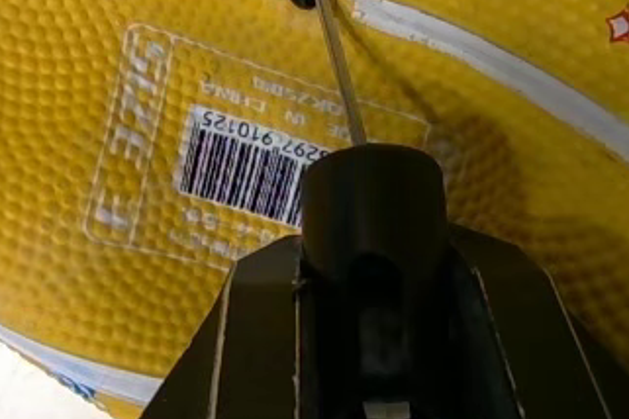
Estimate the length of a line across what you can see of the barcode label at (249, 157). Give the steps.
Actual span ≈ 1.2 cm
Opposite edges: (233, 209), (260, 125)
Span in the image = √((260 − 233)² + (209 − 125)²) = 88 px
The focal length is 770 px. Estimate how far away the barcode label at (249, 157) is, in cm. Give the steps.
Distance from the camera = focal length × actual span / span in the image = 770 × 1.2 / 88 = 10.5 cm
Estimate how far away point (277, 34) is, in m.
0.107
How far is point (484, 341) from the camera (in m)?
0.074
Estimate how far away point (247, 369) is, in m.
0.070
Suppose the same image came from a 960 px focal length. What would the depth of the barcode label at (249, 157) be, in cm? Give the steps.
Distance from the camera = focal length × actual span / span in the image = 960 × 1.2 / 88 = 13.1 cm
